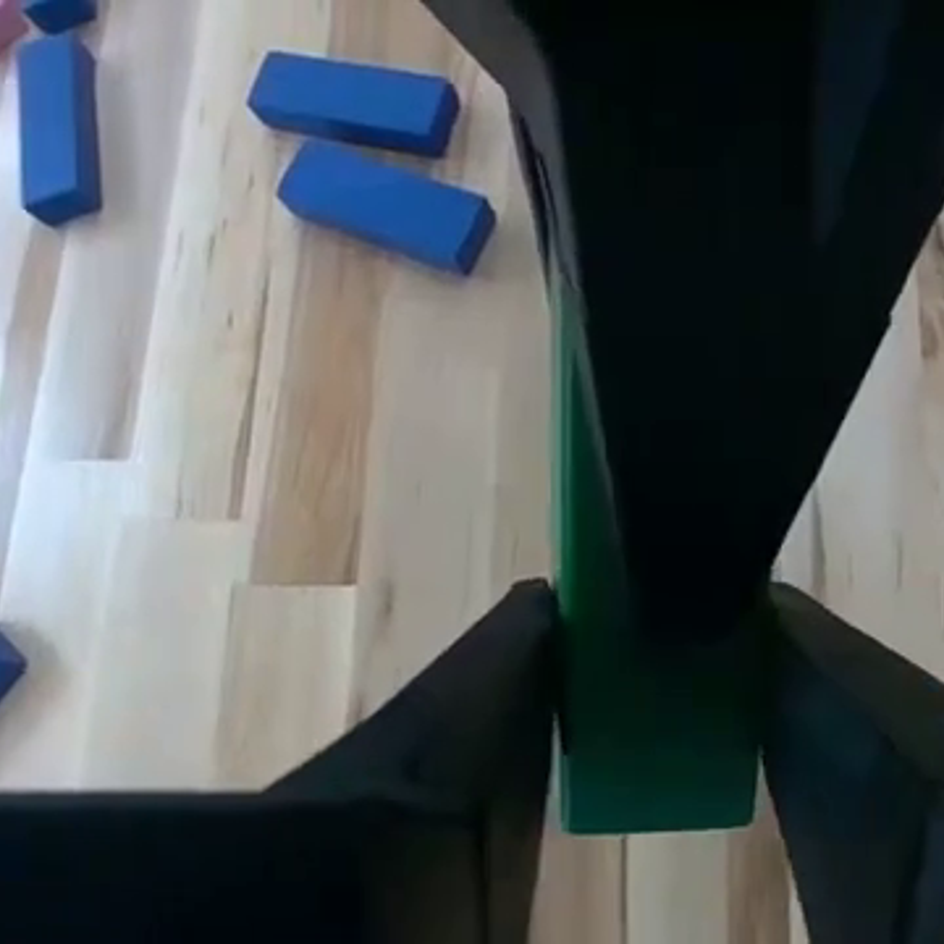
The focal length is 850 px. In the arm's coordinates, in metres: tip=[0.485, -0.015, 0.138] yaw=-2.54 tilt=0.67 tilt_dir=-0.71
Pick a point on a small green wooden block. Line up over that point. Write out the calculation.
Small green wooden block: pixel (662, 704)
Spot straight below the gripper: (655, 627)
Offset right in the image: about 0.002 m
Offset up in the image: about -0.010 m
Image right, in the arm's axes = (cos(yaw), sin(yaw)) = (cos(-2.54), sin(-2.54)) = (-0.824, -0.566)
Image up, in the arm's axes = (-sin(yaw), cos(yaw)) = (0.566, -0.824)
Move = offset right * image right + offset up * image up = 0.002 * (-0.824, -0.566) + (-0.010) * (0.566, -0.824) = (-0.007, 0.007) m
New position = tip + move = (0.485, -0.015) + (-0.007, 0.007) = (0.478, -0.008) m
Distance to move = sqrt((-0.007)^2 + 0.007^2) = 0.010 m
Lined up to begin with (within 0.02 m)? 0.010 < 0.02, so yes
